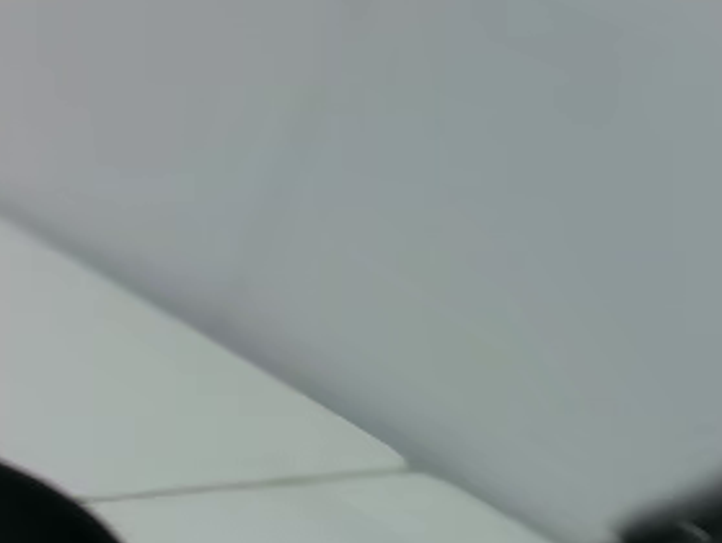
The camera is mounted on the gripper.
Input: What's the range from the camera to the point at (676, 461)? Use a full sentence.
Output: The camera sees the point at (676, 461) at a depth of 87.6 centimeters.
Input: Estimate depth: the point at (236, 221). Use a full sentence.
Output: The distance from the camera to the point at (236, 221) is 100.1 centimeters.
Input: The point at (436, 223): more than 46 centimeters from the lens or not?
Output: yep
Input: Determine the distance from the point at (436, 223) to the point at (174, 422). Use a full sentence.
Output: The distance of the point at (436, 223) from the point at (174, 422) is about 22.2 centimeters.
